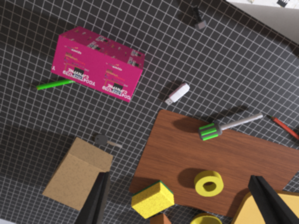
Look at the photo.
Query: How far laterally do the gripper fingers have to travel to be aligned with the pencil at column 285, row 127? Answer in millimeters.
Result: About 252 millimeters right.
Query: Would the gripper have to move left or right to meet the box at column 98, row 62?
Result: From what I can see, left.
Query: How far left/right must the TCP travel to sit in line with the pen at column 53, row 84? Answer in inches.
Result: Estimate: 7.9 inches left.
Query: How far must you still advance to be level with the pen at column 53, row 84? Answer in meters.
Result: Estimated 0.305 meters.
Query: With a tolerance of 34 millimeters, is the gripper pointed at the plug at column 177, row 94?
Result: No.
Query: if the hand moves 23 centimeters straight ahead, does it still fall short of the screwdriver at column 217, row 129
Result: Yes.
